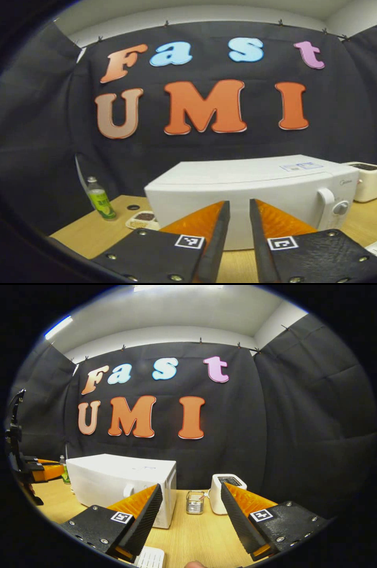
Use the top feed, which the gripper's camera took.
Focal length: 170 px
Query: What is the distance between the camera and the spot at column 287, row 53? (in mm) Number only.
Result: 597
Query: whats closer to the camera the spot at column 112, row 78 or the spot at column 220, row 36
Result: spot at column 220, row 36
Query: Distance between the spot at column 189, row 70 and the spot at column 202, row 116 please
(in mm) Number only.
Result: 247
Query: What's the depth of the spot at column 363, row 43 in this frame? (in mm) Number only.
Result: 414
